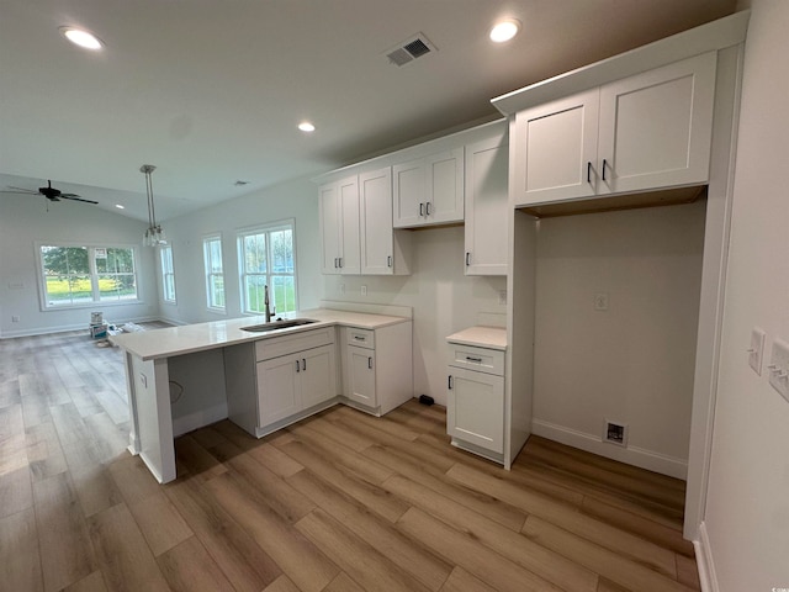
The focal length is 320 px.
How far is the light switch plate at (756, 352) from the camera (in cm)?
103.8
